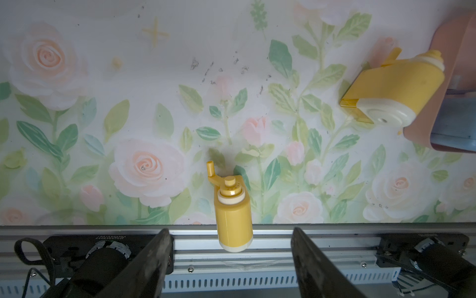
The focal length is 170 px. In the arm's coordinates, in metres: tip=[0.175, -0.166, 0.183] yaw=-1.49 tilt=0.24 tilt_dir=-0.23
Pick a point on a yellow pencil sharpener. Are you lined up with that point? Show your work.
Yellow pencil sharpener: at (390, 91)
Where the gripper would land: (224, 150)
Error right in the image ≈ 0.198 m
Error up in the image ≈ 0.082 m
Image right, in the arm's axes = (cos(yaw), sin(yaw)) = (cos(-1.49), sin(-1.49)) = (0.081, -0.997)
Image up, in the arm's axes = (-sin(yaw), cos(yaw)) = (0.997, 0.081)
Move = error right · image right + error up · image up = 0.198 · (0.081, -0.997) + 0.082 · (0.997, 0.081) = (0.098, -0.191) m
New position = tip + move = (0.175, -0.166) + (0.098, -0.191) = (0.273, -0.357) m
Distance to move = √(0.098² + (-0.191)²) = 0.215 m
Lined up (within 0.02 m)? 0.215 ≥ 0.02, so no
